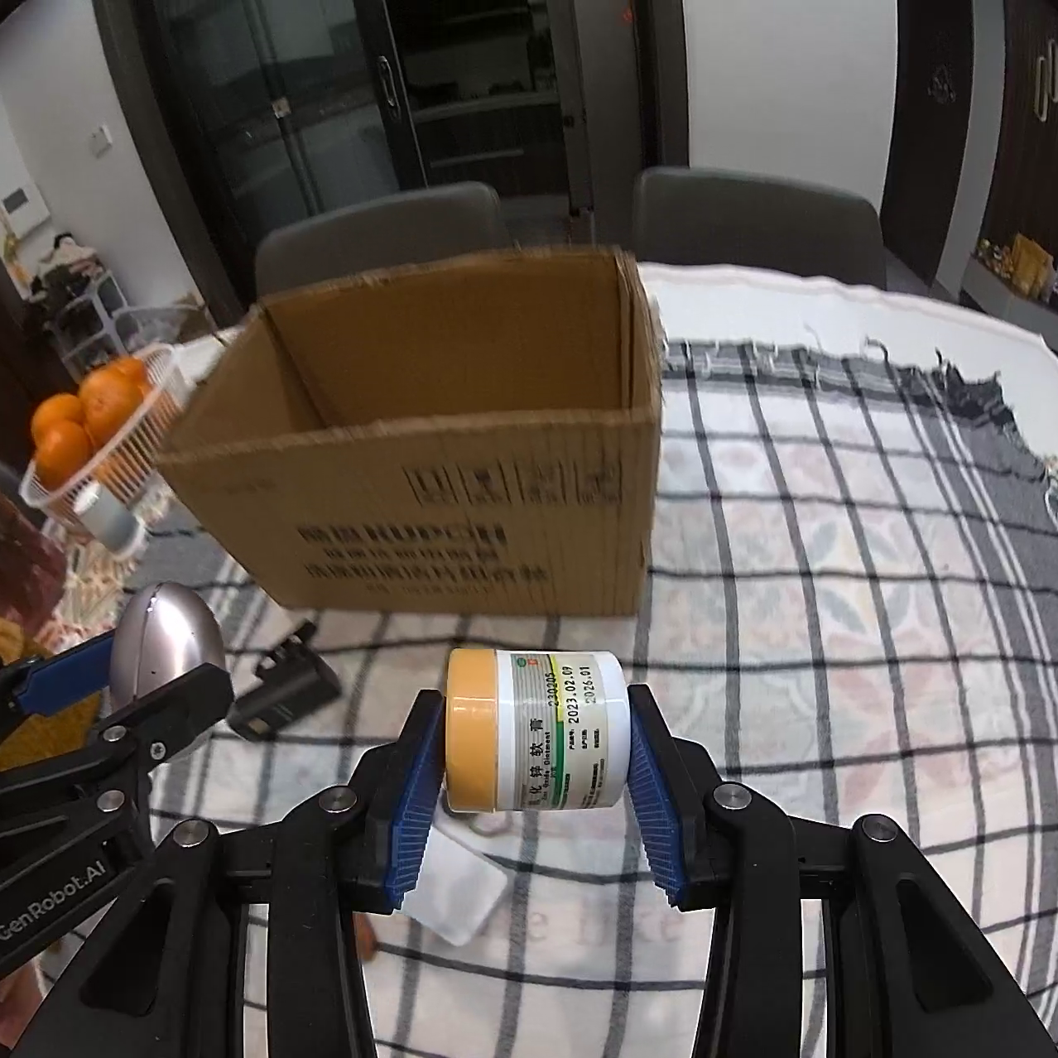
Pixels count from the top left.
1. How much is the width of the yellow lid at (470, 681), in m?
Approx. 0.011 m.
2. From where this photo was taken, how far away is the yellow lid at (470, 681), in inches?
Approx. 4.2 in.
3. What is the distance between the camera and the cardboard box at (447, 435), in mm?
Approx. 169 mm.
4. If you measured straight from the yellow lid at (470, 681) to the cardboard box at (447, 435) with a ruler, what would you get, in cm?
Approx. 9.6 cm.
